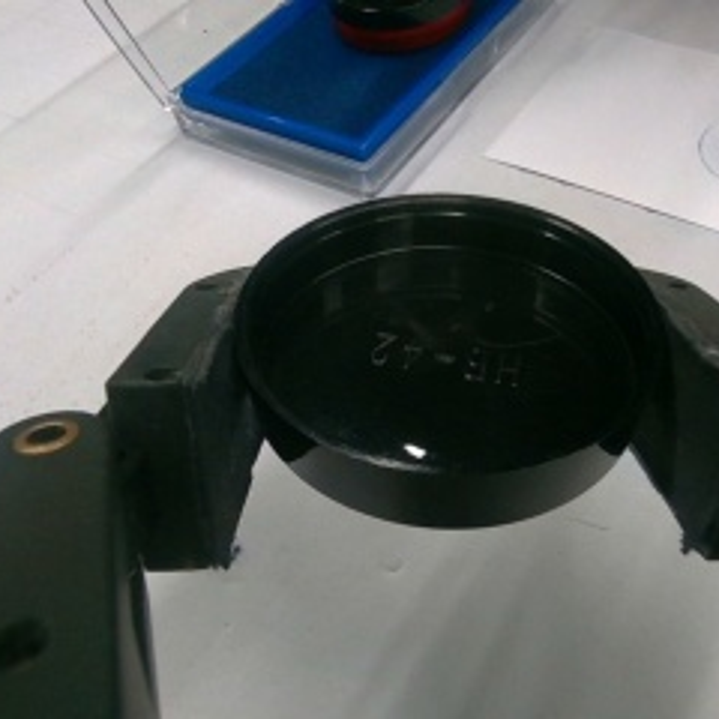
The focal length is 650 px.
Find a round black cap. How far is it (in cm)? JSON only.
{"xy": [444, 375], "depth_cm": 10.2}
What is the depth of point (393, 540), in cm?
14.3
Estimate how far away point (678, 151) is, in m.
0.205
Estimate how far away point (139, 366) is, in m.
0.077
